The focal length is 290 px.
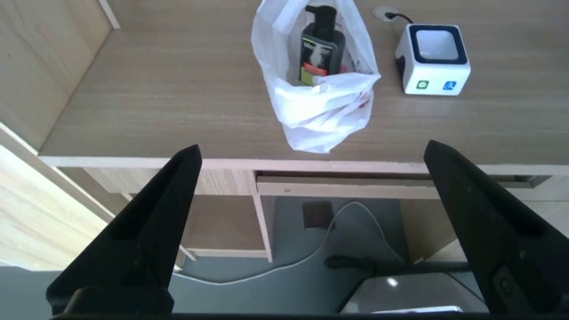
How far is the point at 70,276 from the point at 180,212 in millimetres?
43

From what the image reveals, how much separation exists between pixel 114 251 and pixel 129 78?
53.6 centimetres

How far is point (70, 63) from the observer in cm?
49.6

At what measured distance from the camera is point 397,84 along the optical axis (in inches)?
20.41

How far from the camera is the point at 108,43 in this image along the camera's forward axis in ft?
1.90

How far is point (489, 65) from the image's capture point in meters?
0.55

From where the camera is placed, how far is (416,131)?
462mm

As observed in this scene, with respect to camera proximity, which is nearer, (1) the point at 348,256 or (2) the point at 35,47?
(2) the point at 35,47

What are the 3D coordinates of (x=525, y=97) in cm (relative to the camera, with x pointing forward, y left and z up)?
(50.5, -41.1, 12.1)

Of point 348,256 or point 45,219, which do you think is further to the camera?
point 348,256

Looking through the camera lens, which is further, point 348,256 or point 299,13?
point 348,256

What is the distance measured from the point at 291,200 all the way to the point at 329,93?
2.695ft

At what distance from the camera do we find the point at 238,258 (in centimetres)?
103.9

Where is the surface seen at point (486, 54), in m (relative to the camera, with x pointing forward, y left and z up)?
(0.568, -0.388, 0.219)

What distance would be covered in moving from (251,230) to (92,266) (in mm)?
929

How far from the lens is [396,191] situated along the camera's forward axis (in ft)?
1.78

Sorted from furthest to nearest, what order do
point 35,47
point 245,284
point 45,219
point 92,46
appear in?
point 245,284, point 45,219, point 92,46, point 35,47

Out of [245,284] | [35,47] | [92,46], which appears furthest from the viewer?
[245,284]

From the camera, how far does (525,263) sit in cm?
7.4

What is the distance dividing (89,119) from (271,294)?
0.76 metres

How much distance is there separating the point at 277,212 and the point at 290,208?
0.162 feet

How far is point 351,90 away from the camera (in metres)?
0.38

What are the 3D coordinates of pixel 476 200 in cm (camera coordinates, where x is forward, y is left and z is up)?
(9.5, -6.1, -1.0)
